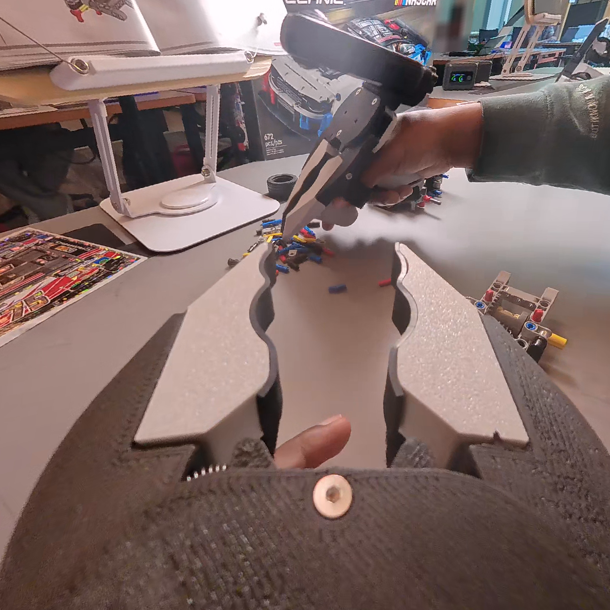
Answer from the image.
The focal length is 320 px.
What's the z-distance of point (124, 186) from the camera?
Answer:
231 cm
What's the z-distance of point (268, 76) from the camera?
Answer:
51 cm
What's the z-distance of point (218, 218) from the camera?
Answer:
40 cm
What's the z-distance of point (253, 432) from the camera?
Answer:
7 cm
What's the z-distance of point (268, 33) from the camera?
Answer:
40 cm
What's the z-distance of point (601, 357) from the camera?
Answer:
20 cm
